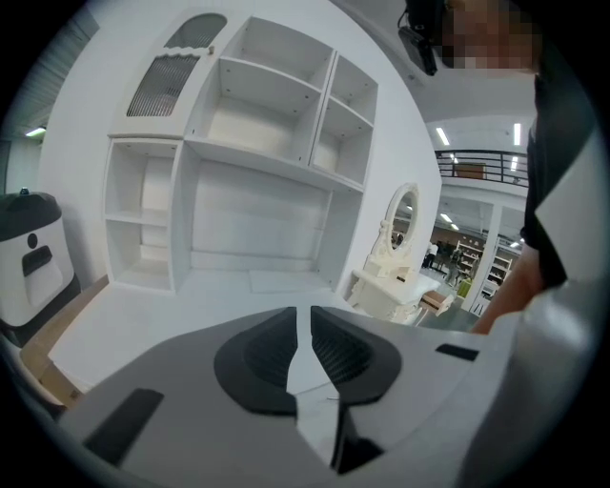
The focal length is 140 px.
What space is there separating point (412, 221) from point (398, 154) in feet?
2.308

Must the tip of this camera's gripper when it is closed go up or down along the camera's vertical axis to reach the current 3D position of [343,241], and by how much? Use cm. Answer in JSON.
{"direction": "up", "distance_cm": 5.5}

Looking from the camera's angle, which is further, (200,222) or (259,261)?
(259,261)

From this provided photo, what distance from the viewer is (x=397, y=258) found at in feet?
4.266

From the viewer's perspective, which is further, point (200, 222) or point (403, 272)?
point (403, 272)

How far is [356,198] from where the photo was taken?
2.109 feet

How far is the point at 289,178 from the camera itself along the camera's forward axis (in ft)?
2.277

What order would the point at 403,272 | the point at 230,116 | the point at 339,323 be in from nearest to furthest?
the point at 339,323 → the point at 230,116 → the point at 403,272

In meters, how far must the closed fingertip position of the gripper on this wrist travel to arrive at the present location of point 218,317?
0.428

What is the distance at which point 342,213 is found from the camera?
2.380 feet

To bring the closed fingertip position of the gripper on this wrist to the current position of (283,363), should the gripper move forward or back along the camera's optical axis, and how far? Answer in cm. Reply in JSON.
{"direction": "back", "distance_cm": 2.2}

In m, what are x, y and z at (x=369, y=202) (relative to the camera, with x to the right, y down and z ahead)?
(0.474, -0.286, 0.971)

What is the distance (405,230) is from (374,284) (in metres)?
0.831

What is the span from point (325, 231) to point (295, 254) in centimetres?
22.6

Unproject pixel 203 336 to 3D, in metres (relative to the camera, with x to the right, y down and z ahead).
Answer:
(-0.055, 0.052, 0.060)

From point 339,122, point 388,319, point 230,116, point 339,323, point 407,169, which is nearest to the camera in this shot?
point 339,323

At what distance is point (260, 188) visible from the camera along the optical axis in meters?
0.654

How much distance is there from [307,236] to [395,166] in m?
0.958

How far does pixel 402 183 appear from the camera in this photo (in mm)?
1092

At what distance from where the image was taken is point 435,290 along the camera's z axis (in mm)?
1112

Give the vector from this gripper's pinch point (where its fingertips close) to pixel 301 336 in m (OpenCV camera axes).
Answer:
(-0.015, 0.240, 0.286)

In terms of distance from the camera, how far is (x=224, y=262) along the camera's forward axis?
25.87 inches

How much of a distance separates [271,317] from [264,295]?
517mm

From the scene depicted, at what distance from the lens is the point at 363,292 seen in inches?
39.78

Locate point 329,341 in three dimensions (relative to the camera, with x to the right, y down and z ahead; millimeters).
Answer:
(17, 68, 85)

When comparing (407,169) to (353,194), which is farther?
(407,169)

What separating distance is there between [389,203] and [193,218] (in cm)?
133.9
